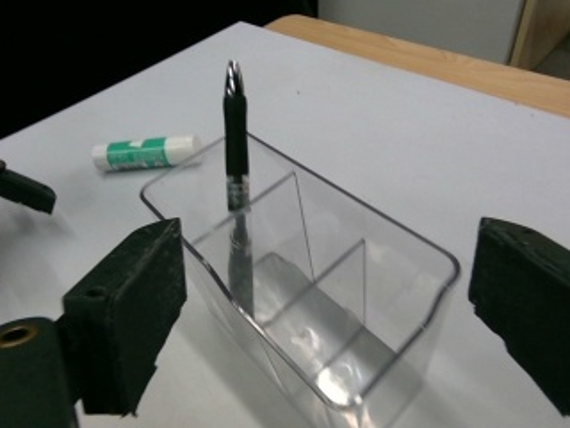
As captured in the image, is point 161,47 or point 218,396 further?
point 161,47

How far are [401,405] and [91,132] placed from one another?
0.398 metres

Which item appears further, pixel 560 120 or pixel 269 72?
pixel 269 72

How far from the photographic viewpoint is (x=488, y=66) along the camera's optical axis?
42.0cm

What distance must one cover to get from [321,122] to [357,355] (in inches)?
8.92

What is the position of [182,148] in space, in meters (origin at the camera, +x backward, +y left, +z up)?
(-0.336, 0.088, 0.056)

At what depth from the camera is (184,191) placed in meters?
0.193

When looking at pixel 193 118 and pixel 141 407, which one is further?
pixel 193 118

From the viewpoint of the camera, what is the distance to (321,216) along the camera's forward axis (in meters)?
0.182

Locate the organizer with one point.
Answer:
[309, 302]

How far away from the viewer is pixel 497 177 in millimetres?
282

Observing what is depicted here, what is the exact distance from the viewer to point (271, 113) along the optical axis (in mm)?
390

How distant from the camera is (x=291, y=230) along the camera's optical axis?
202mm

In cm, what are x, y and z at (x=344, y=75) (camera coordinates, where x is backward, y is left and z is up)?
(-41.8, -6.5, 15.0)

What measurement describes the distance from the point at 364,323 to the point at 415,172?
13.6cm

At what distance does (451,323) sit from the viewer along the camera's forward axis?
8.49 inches

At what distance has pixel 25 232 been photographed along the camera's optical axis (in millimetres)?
327

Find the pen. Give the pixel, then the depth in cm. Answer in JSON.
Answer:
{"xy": [236, 134], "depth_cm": 18.7}

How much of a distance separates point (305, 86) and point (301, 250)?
9.97 inches
